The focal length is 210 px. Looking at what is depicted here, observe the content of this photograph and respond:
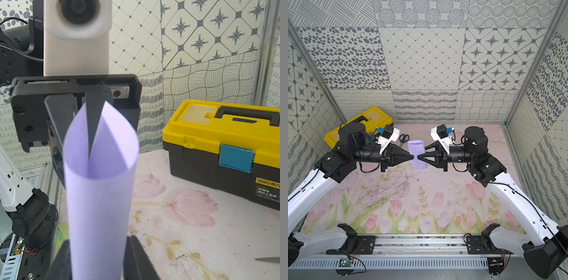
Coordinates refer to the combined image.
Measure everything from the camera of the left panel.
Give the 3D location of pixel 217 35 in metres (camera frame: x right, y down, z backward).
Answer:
(0.234, -0.307, -0.712)

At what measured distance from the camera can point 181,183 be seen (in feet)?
2.22

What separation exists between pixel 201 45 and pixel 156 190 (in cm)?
44.4

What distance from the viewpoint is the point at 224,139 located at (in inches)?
21.53

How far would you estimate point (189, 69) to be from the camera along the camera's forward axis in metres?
0.74

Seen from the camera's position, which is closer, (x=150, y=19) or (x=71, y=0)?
(x=71, y=0)

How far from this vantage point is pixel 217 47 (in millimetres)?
733

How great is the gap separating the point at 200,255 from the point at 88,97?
0.48m

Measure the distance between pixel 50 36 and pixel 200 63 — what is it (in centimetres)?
69.0

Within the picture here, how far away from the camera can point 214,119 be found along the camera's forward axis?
597 millimetres

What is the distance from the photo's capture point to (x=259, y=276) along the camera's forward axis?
47.8cm

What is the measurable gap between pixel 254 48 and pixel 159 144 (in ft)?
1.40

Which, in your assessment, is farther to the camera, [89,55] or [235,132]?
[235,132]

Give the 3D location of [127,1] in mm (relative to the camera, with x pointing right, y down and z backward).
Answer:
(-37, -365, -590)

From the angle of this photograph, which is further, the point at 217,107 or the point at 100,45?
the point at 217,107

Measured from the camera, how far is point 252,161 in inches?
21.03

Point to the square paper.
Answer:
(99, 211)

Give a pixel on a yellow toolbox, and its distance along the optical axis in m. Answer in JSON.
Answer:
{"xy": [258, 144], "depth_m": 0.518}

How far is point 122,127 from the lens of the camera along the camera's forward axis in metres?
0.07
